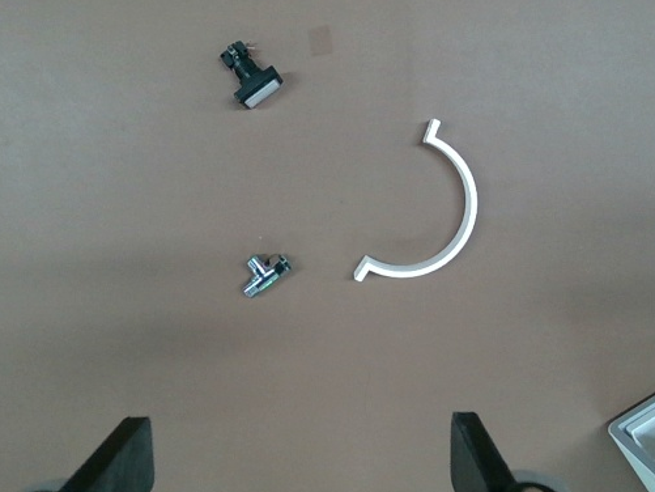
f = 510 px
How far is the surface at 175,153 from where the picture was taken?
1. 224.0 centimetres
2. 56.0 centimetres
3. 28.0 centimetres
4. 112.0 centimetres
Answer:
2
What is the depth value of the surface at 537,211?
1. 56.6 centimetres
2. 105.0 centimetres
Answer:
1
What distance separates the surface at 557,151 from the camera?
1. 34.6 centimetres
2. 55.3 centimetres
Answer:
2
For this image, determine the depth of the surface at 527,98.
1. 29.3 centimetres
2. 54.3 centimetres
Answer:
2
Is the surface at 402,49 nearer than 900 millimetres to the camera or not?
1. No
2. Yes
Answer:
2
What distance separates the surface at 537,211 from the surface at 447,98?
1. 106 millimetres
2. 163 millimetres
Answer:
2
